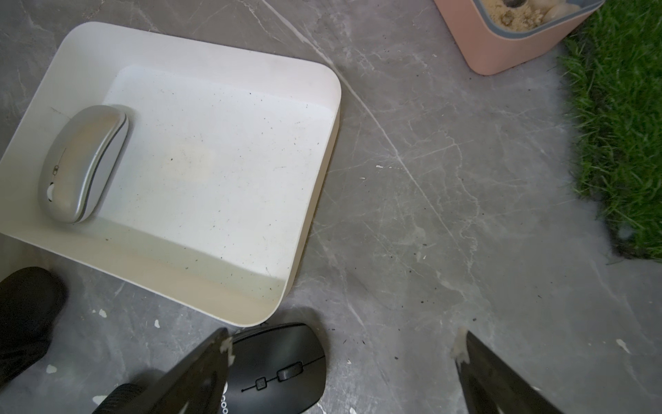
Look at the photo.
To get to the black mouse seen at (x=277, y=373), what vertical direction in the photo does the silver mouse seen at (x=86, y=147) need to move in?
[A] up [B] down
B

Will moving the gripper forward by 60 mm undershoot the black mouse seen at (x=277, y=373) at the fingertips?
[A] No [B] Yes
A

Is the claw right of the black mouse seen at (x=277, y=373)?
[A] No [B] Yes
B

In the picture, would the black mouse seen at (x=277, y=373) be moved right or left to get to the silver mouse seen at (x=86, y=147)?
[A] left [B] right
A

